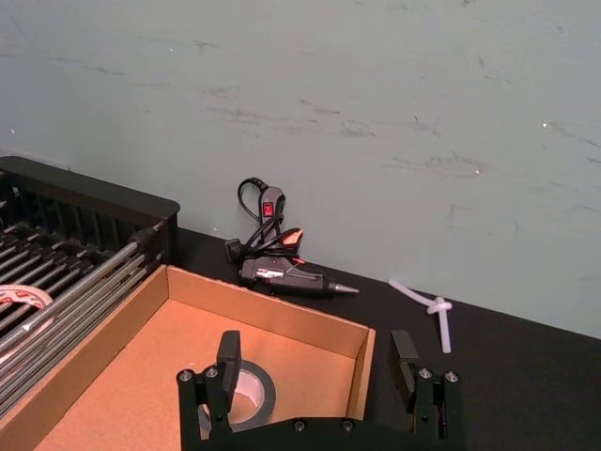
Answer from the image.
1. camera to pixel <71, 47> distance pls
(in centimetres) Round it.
about 40 cm
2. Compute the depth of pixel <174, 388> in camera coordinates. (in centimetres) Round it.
about 28 cm
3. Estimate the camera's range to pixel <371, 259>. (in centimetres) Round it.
about 41 cm
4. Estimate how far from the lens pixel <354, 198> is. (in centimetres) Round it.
about 38 cm
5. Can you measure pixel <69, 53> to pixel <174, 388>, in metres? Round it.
about 0.37 m
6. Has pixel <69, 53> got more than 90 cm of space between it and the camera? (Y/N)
N
